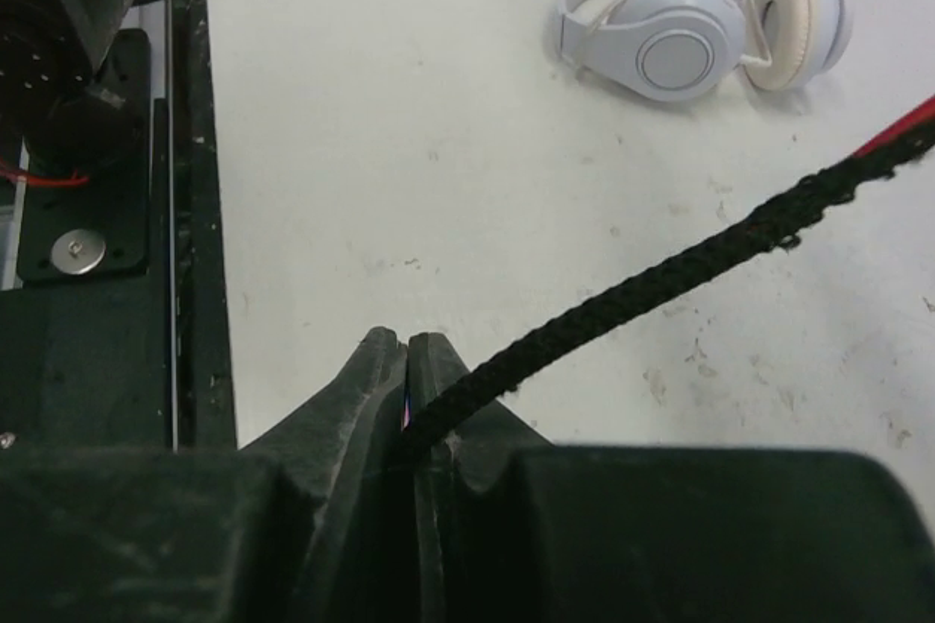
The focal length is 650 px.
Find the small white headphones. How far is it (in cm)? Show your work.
Location: (662, 42)
Opposite edges: (558, 26), (850, 19)
Size in the image = √((850 − 558)² + (26 − 19)²) = 292 px
Physical size ≈ 19.4 cm
Distance from the camera = focal length × physical size / size in the image = 650 × 19.4 / 292 = 43.2 cm
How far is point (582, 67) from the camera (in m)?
0.481
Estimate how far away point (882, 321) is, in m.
0.388
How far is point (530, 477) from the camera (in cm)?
3.6
